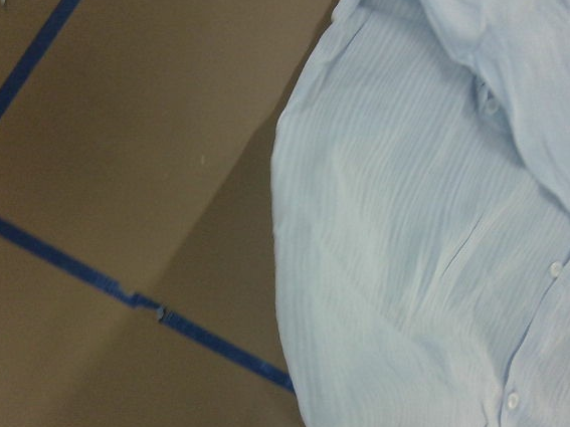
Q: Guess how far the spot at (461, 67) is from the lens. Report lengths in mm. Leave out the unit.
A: 343
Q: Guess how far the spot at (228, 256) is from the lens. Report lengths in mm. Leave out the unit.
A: 326
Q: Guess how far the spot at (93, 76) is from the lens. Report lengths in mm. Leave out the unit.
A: 315
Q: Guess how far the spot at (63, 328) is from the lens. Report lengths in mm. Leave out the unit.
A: 302
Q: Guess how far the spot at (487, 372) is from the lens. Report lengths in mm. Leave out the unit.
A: 324
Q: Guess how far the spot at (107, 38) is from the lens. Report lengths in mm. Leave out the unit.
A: 317
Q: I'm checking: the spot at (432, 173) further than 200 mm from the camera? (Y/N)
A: Y
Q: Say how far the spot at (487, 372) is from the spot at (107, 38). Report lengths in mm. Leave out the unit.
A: 347
